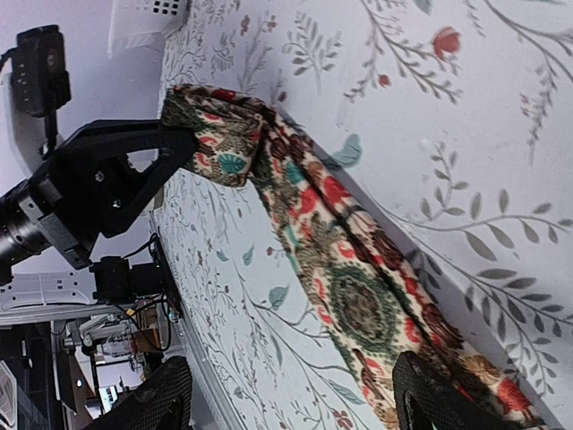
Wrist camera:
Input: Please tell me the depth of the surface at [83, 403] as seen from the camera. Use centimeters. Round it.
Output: 274 centimeters.
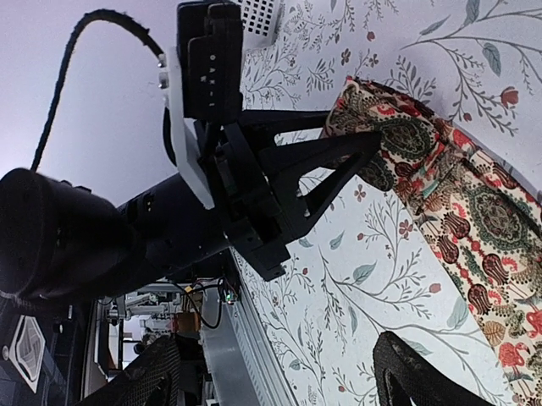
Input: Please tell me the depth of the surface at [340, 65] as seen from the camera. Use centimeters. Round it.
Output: 26 centimeters.
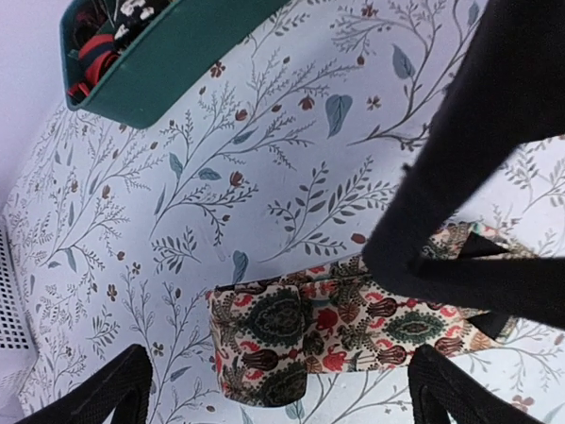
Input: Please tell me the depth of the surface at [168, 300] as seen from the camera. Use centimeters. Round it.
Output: 25 centimeters.
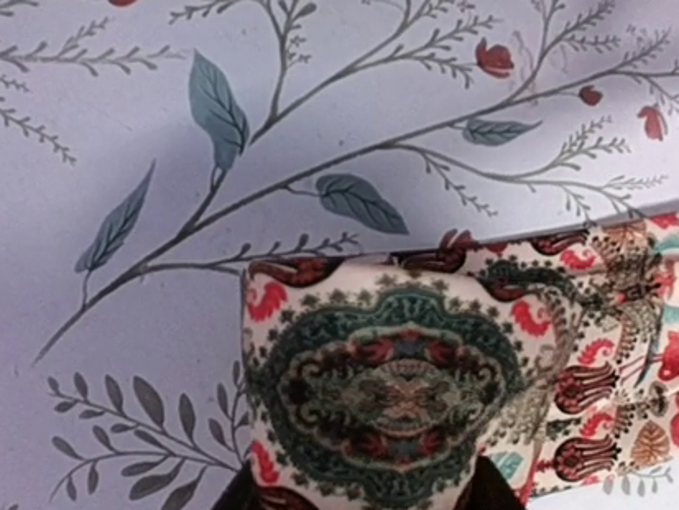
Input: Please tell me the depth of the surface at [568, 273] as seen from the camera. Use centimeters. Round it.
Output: 13 centimeters.
